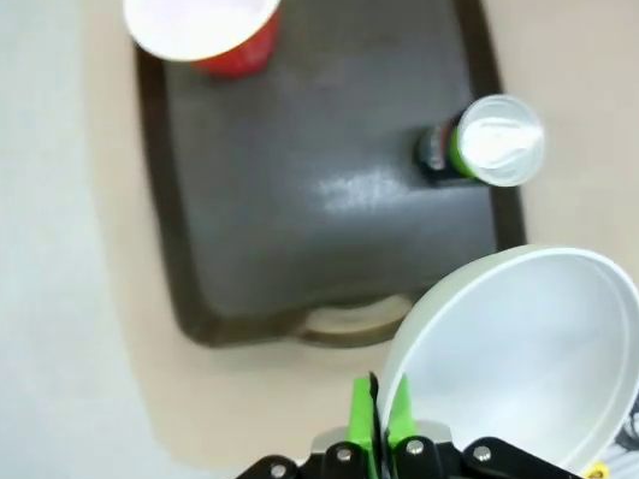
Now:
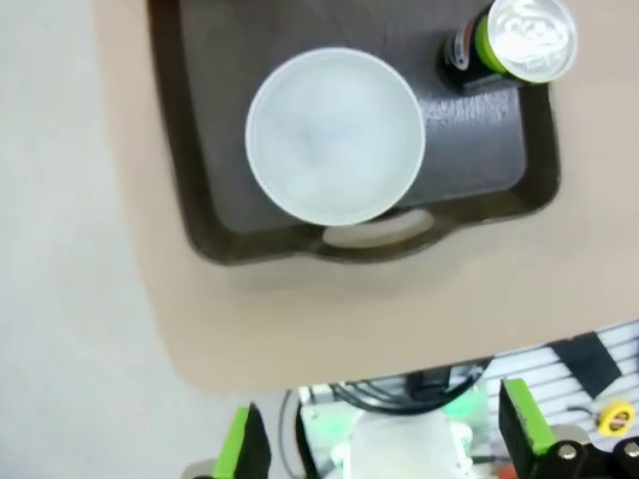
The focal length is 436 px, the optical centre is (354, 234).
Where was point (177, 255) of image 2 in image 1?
[163, 337]
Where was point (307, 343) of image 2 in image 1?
[288, 421]
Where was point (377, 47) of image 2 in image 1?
[354, 140]
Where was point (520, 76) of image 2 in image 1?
[490, 181]
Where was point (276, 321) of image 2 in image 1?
[258, 401]
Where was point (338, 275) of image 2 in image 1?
[318, 358]
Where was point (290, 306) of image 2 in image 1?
[271, 387]
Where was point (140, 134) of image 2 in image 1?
[128, 219]
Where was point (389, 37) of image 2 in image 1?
[367, 133]
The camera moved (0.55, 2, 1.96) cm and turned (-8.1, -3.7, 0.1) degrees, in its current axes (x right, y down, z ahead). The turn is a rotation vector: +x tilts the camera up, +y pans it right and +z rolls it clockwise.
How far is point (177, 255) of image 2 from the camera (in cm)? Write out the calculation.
Same point in image 1: (163, 337)
Lens distortion: too large to triangulate
Depth by eye: about 33.5 cm
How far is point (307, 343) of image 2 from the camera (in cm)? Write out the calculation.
Same point in image 1: (288, 421)
Lens distortion: too large to triangulate
Depth by eye: about 36.7 cm
